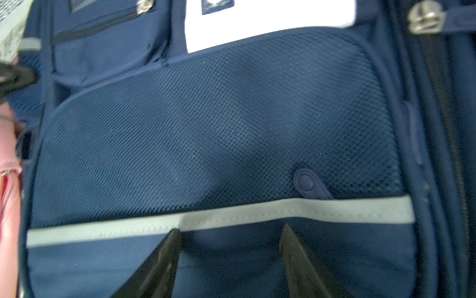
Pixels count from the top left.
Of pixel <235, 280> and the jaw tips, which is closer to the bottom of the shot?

pixel <235, 280>

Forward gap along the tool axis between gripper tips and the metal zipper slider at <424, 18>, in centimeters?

3

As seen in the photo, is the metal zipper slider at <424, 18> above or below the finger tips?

above

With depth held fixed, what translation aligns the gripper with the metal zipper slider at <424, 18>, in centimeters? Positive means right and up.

(8, 10)

